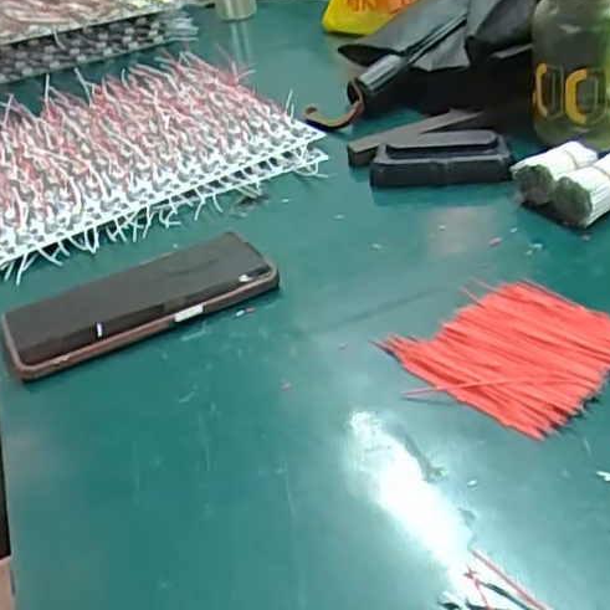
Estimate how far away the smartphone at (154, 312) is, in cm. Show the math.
Edge pixels: (6, 352), (265, 258)
Real size across the line of sight ≈ 17.3 cm
Size in pixels = √((265 − 6)² + (352 − 258)²) = 276 px
Focal length ≈ 750 px
Distance from the camera = focal length × real size ÷ size in pixels = 750 × 17.3 ÷ 276 = 47.0 cm
